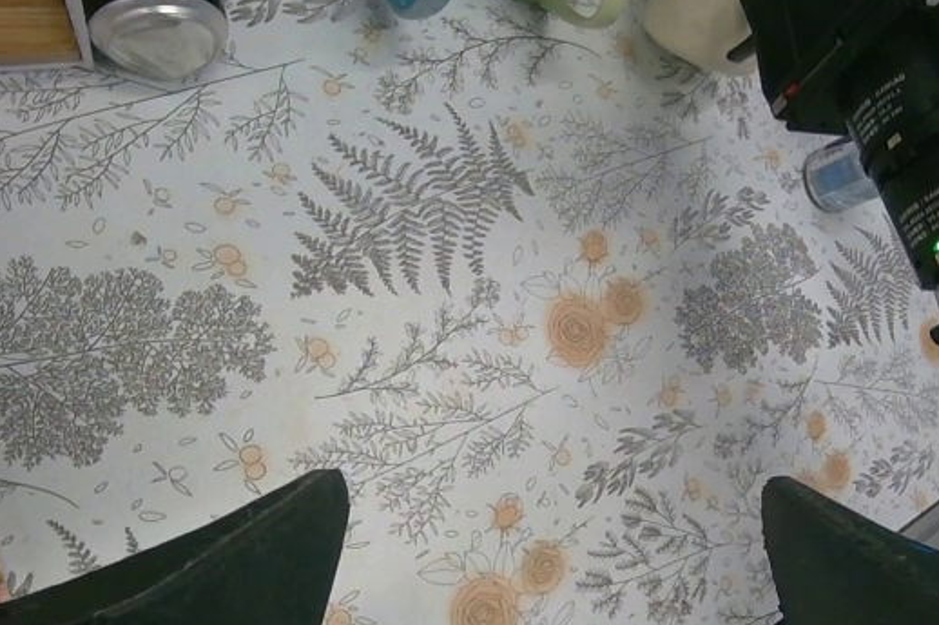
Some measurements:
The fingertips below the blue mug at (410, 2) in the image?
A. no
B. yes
B. yes
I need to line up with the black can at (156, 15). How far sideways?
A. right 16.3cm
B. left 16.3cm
B. left 16.3cm
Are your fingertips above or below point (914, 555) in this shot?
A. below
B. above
B. above
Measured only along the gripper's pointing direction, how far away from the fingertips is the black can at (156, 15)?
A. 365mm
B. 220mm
B. 220mm
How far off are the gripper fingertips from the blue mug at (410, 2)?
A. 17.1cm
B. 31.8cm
B. 31.8cm
